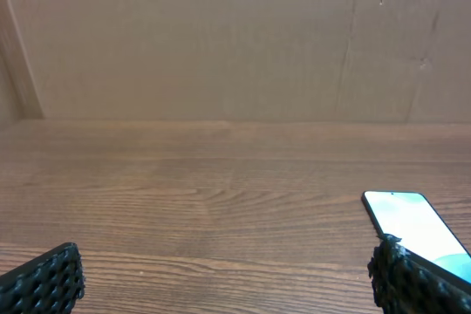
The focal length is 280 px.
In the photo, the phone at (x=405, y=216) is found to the right of the gripper.
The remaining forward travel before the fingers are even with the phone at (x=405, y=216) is 19.3 centimetres.
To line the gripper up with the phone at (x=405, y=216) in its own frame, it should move 21.7 centimetres to the right and 13.4 centimetres down.
